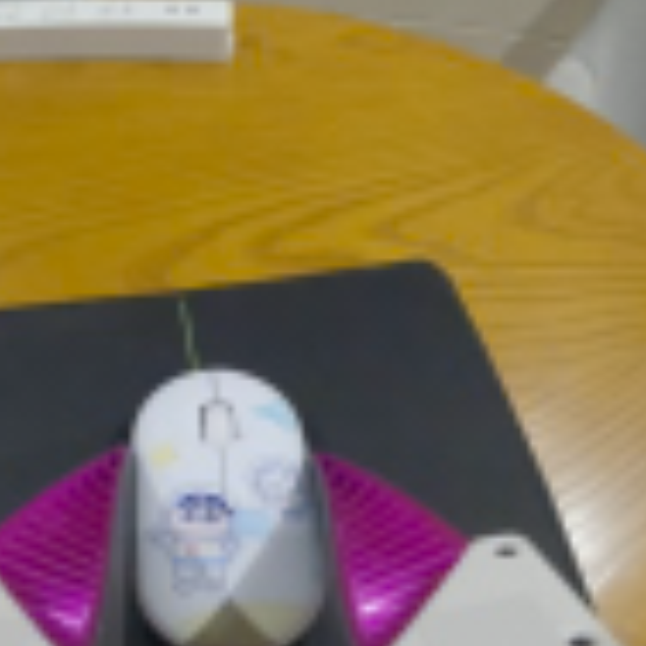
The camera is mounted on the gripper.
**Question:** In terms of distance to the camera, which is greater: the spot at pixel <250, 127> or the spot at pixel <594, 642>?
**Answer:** the spot at pixel <250, 127>

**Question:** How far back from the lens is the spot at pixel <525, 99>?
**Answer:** 41.8 cm

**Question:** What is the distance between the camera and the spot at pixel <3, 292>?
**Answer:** 25.0 cm

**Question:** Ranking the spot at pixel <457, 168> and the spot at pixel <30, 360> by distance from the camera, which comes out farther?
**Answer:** the spot at pixel <457, 168>

